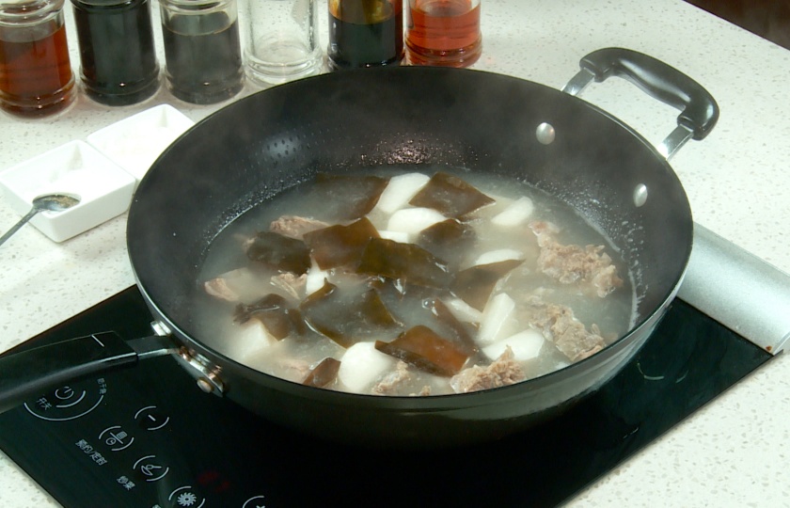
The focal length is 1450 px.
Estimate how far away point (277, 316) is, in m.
0.827
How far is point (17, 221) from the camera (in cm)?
91.4
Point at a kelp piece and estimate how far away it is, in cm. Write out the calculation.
Pixel: (347, 314)
Edges: (299, 307), (400, 323)
Span in pixels = √((400 - 299)² + (323 - 307)²) = 102 px
Physical span ≈ 5.8 cm
Distance = focal length × physical span / span in pixels = 1450 × 5.8 / 102 = 82.5 cm
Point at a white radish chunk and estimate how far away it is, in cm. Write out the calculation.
Pixel: (517, 345)
Edges: (483, 352), (545, 341)
Span in pixels = √((545 - 483)² + (352 - 341)²) = 63 px
Physical span ≈ 3.5 cm
Distance = focal length × physical span / span in pixels = 1450 × 3.5 / 63 = 80.6 cm
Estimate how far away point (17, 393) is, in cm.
67.6
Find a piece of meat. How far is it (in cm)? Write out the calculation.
Pixel: (575, 261)
Edges: (529, 226), (620, 286)
Span in pixels = √((620 - 529)² + (286 - 226)²) = 109 px
Physical span ≈ 6.5 cm
Distance = focal length × physical span / span in pixels = 1450 × 6.5 / 109 = 86.5 cm
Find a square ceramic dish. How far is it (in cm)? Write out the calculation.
Pixel: (140, 137)
Edges: (103, 153), (187, 118)
Span in pixels = √((187 - 103)² + (153 - 118)²) = 91 px
Physical span ≈ 6.1 cm
Distance = focal length × physical span / span in pixels = 1450 × 6.1 / 91 = 97.2 cm
